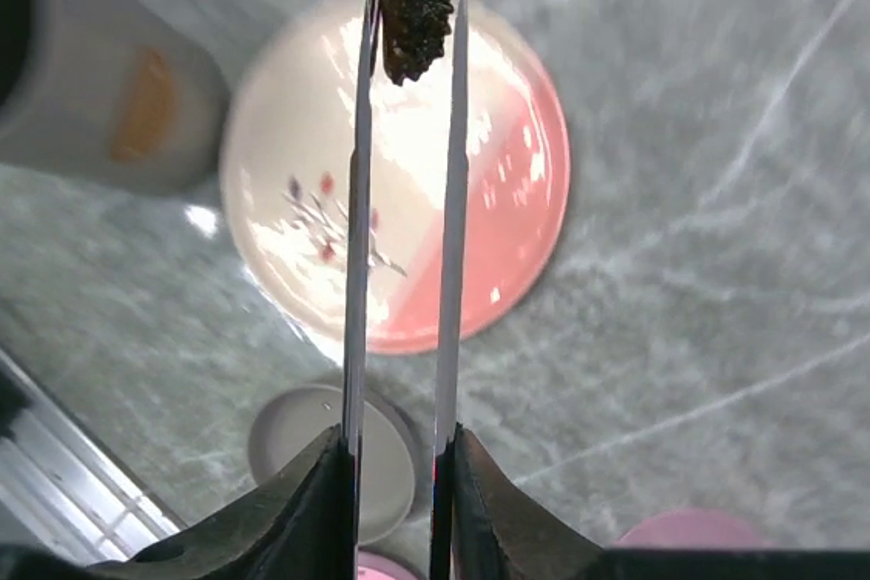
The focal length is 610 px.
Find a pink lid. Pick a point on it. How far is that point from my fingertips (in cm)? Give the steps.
Where the fingertips would meet: pixel (396, 440), depth ≈ 14.9 cm
Pink lid: pixel (679, 529), depth ≈ 37.4 cm
Forward = object depth − fingertip depth = 37.4 − 14.9 = 22.5 cm
Right of the fingertips ≈ 16.7 cm
Down from the fingertips ≈ 8.4 cm
Total distance = √(forward² + right² + down²) = √(22.5² + 16.7² + 8.4²) = 29.3 cm
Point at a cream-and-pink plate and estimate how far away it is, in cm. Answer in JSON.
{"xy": [289, 133], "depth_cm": 37.1}
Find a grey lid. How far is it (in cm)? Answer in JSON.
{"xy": [300, 414], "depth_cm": 40.3}
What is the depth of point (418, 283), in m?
0.371
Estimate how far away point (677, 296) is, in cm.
35.6
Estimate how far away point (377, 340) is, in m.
0.378
